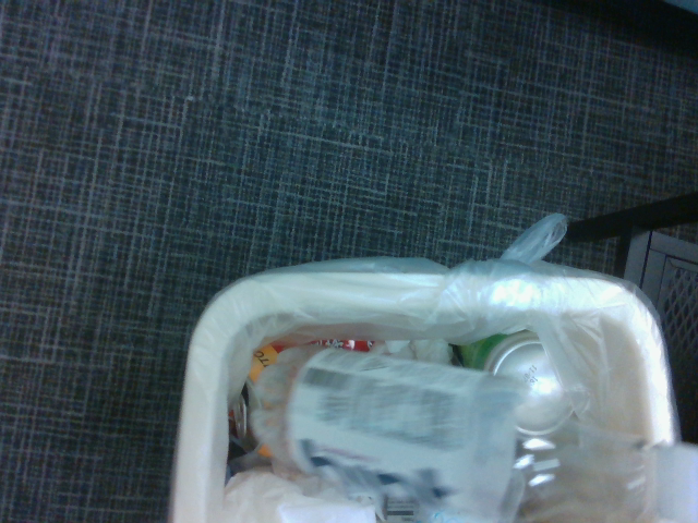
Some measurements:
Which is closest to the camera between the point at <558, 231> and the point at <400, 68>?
The point at <558, 231>
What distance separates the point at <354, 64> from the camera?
69.6 centimetres
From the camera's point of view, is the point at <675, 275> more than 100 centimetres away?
Nope
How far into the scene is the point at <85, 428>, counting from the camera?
62.5 centimetres
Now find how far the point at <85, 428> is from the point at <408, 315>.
45.6 centimetres
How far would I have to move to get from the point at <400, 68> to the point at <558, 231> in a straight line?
38.8 centimetres
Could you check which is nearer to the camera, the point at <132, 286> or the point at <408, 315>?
The point at <408, 315>
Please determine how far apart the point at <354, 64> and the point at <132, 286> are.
32.0 centimetres
